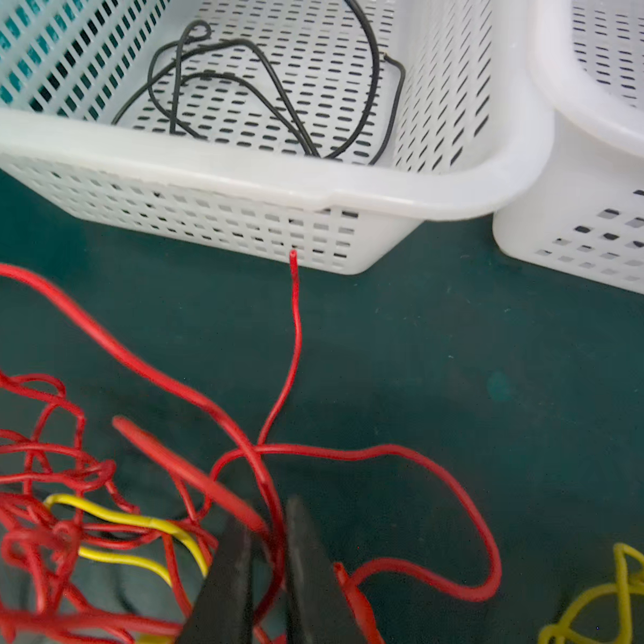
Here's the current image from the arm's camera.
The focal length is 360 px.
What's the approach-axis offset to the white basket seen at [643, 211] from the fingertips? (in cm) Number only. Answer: 7.1
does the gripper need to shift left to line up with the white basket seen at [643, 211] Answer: no
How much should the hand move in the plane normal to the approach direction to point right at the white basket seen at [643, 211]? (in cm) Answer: 13.9 to the right / 5.8 up
